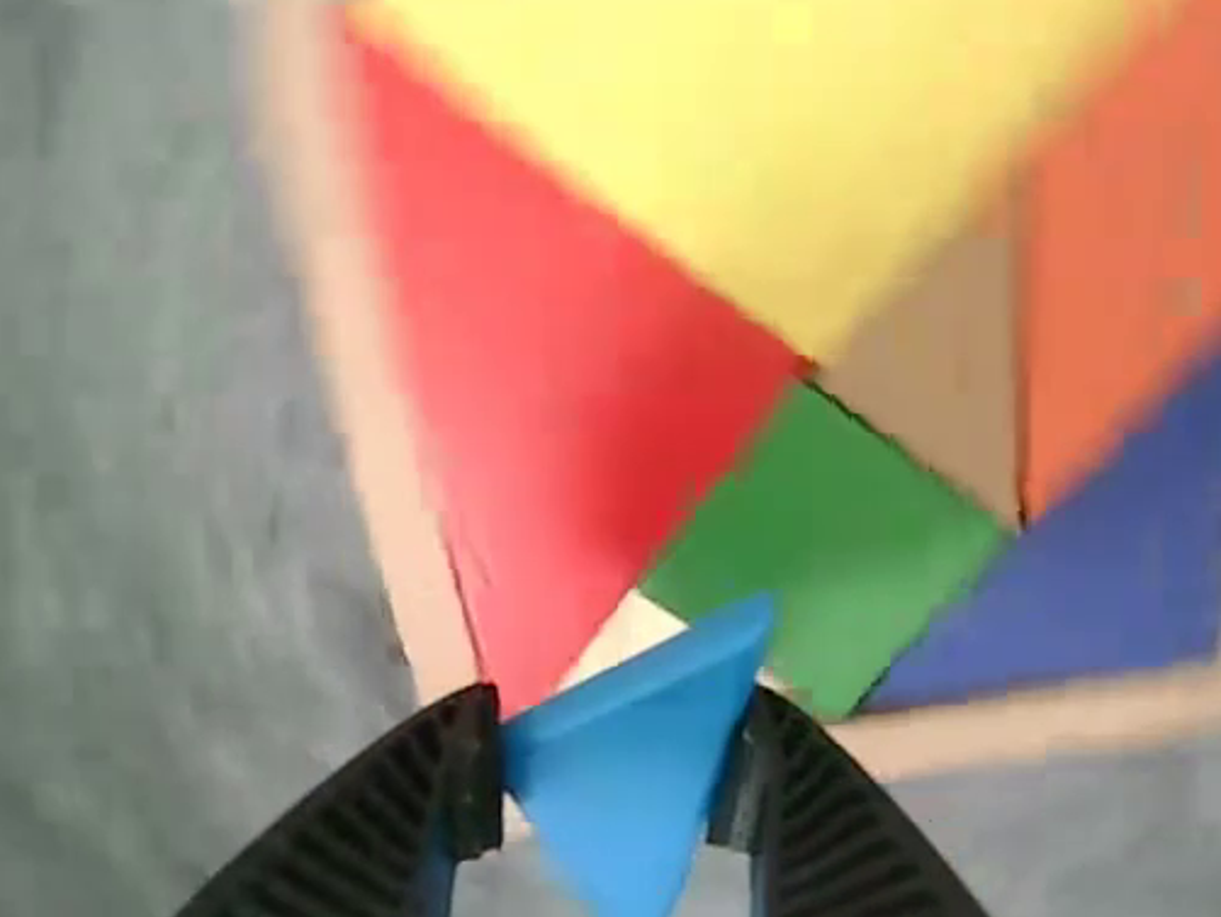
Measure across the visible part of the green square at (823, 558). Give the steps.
True span: about 3.8 cm
Endpoints: (722, 479), (923, 636)
Apparent span = sqrt((923 - 722)^2 + (636 - 479)^2) = 255 px
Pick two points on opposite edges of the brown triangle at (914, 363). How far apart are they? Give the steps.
True span: about 2.3 cm
Endpoints: (837, 363), (1015, 363)
Apparent span = 1015 - 837 = 178 px
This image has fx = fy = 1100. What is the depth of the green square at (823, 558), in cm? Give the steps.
Distance = focal length * true span / apparent span = 1100 * 3.8 / 255 = 16.4 cm
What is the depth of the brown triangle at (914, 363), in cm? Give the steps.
Distance = focal length * true span / apparent span = 1100 * 2.3 / 178 = 14.2 cm
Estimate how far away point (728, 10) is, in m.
0.131
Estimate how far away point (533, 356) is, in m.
0.150
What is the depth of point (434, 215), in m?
0.144
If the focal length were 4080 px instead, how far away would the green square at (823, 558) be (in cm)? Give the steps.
Distance = focal length * true span / apparent span = 4080 * 3.8 / 255 = 60.8 cm
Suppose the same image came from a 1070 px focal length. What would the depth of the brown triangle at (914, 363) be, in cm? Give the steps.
Distance = focal length * true span / apparent span = 1070 * 2.3 / 178 = 13.8 cm
